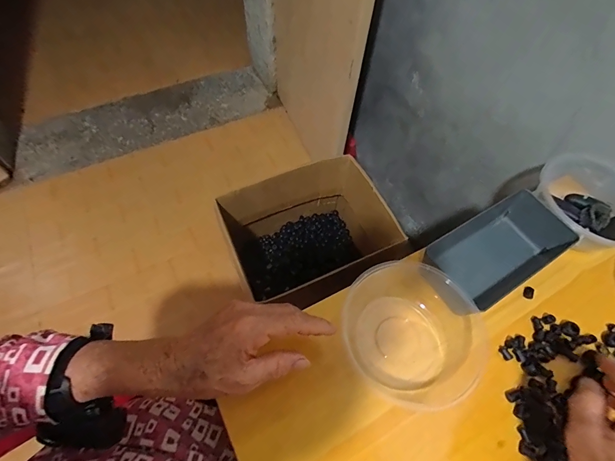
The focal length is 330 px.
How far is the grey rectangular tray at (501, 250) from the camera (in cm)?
41.7
